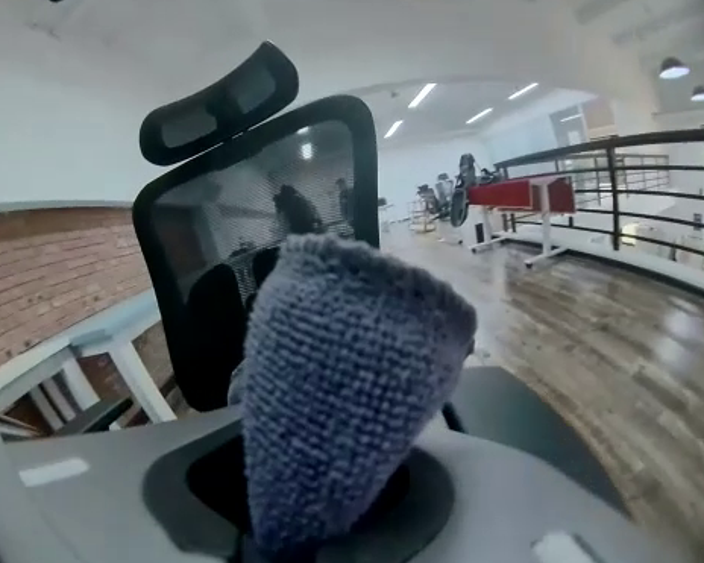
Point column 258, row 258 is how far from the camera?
about 0.362 m

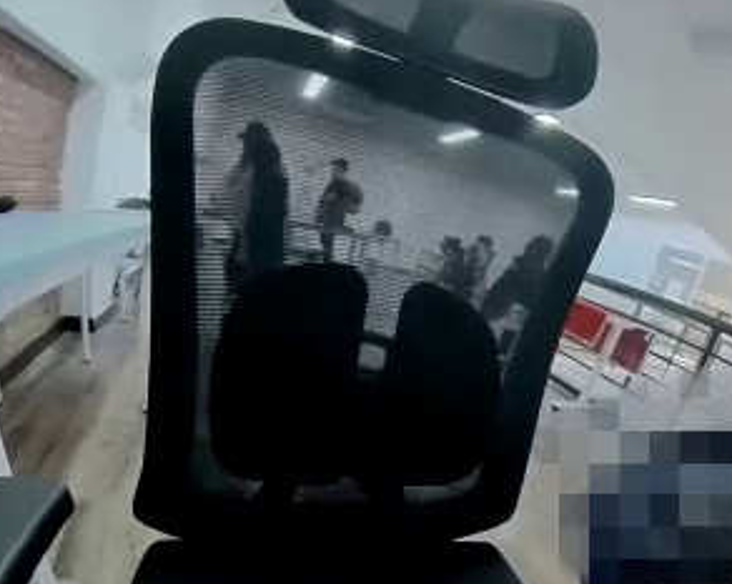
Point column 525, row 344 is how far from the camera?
about 0.436 m

